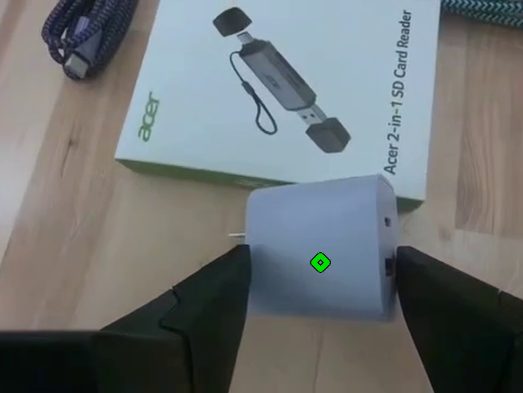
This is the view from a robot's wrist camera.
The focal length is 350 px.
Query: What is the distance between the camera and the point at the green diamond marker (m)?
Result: The camera is 0.10 m from the point at the green diamond marker.
